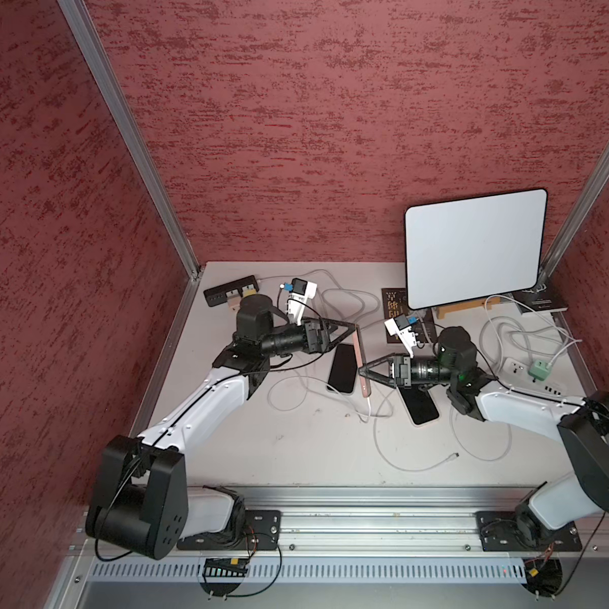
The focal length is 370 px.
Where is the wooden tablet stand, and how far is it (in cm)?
(441, 312), 108.1 cm
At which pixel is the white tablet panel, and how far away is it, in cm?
(496, 241), 104.3 cm
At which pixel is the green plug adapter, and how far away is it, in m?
(539, 370), 0.922 m
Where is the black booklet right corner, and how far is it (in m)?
(542, 298), 1.143 m
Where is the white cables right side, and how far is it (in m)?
(508, 320), 1.112 m
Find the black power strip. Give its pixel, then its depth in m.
(216, 295), 1.115 m
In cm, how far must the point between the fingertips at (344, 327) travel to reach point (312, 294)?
10.3
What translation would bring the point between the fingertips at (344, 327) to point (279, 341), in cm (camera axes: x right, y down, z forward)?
-12.0, 2.1, -8.3
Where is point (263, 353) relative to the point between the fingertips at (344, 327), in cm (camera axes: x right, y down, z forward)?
-14.2, 4.0, -11.6
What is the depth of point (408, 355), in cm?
70.7
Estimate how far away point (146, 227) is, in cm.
99.7
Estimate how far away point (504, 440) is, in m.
0.879
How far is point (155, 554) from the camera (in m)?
0.410
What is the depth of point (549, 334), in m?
1.079
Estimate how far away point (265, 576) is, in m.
0.707
